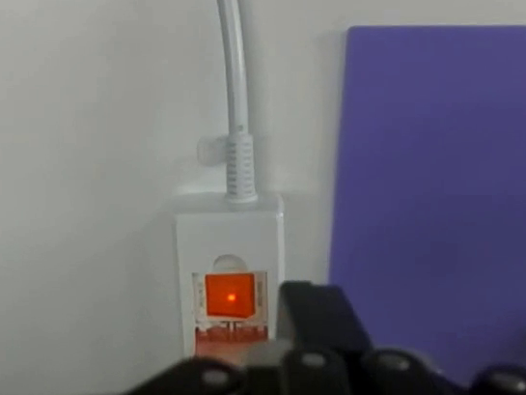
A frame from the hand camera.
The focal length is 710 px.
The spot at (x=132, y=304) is zero centimetres above the table.
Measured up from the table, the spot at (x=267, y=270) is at four centimetres.
